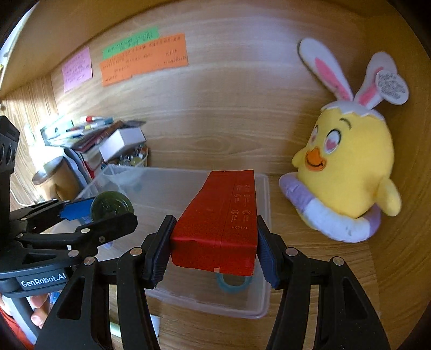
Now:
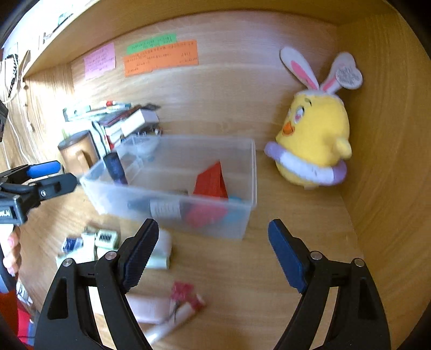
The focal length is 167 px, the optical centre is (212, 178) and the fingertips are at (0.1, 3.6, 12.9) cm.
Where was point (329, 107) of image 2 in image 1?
[373, 133]
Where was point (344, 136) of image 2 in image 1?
[389, 174]
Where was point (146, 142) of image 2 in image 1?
[127, 172]
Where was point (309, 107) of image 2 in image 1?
[347, 131]
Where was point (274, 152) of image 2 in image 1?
[295, 196]
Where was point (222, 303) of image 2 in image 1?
out of view
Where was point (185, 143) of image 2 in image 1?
[174, 177]
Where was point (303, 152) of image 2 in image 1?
[336, 200]
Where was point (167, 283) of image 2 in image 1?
out of view
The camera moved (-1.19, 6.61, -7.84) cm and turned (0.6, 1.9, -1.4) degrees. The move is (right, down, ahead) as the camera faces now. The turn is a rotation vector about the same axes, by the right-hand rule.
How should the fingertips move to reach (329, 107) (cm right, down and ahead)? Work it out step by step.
Same point in image 1: (373, 133)
Lens distortion: too large to triangulate
Depth ≈ 19.0 cm
Right of the camera ≈ 17.8 cm
Down from the camera ≈ -10.8 cm
Offset = (right, down, depth) − fingertips = (17.8, -10.8, 19.0) − (0.1, 3.6, 12.9) = (17.7, -14.4, 6.1) cm
Between the fingers? no
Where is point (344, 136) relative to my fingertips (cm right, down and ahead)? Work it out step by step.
Same point in image 1: (389, 174)
Lens distortion: too large to triangulate
Depth ≈ 18.7 cm
Right of the camera ≈ 19.9 cm
Down from the camera ≈ -6.4 cm
Offset = (right, down, depth) − fingertips = (19.9, -6.4, 18.7) − (0.1, 3.6, 12.9) = (19.8, -10.0, 5.8) cm
Between the fingers? no
